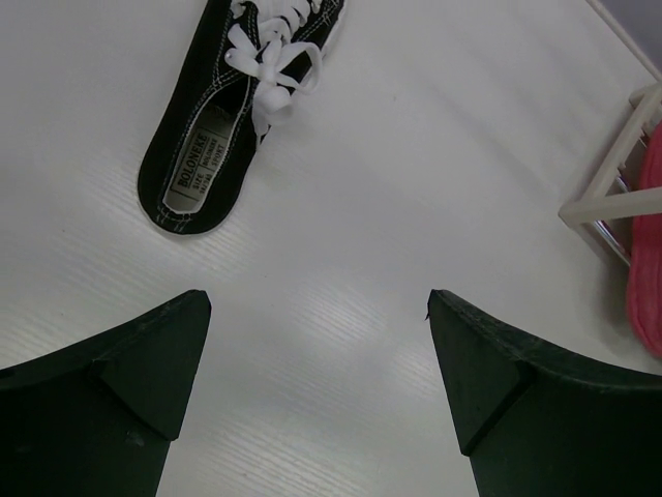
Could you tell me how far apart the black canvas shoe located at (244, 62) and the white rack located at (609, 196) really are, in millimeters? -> 334
